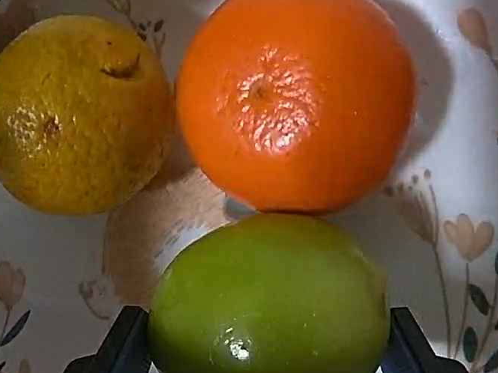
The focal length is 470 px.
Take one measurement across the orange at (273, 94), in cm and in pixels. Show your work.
True size ≈ 5.7 cm
Opposite edges: (176, 91), (415, 99)
Size in pixels = √((415 − 176)² + (99 − 91)²) = 239 px
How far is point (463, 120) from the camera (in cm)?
13.1
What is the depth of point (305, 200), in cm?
10.8
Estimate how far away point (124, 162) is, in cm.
12.1
